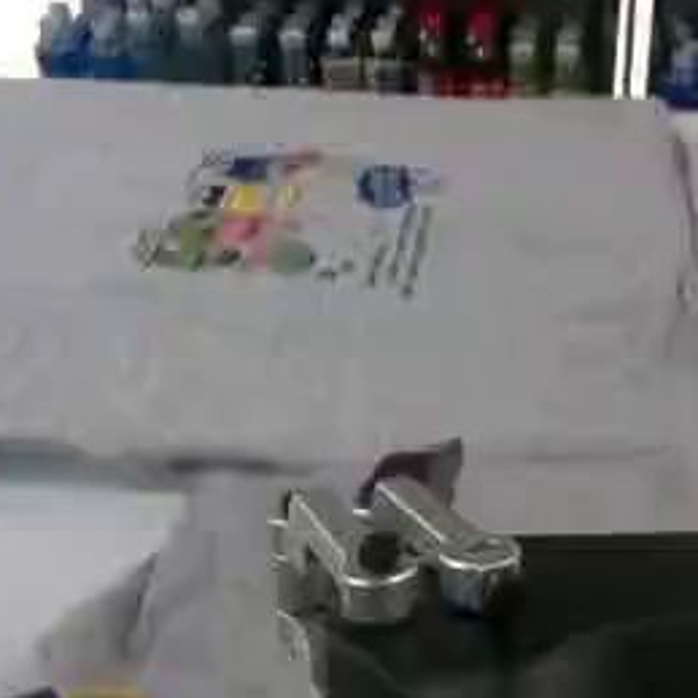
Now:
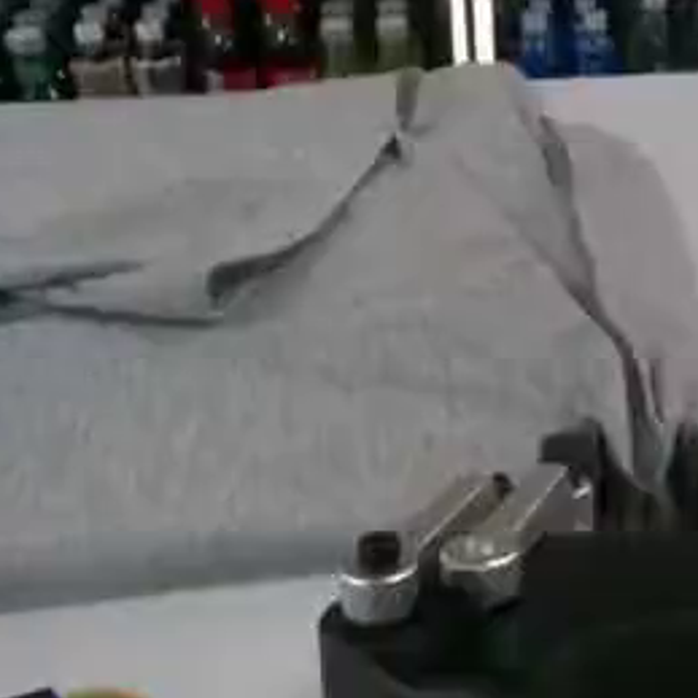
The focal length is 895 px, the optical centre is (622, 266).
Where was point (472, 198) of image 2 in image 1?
[624, 176]
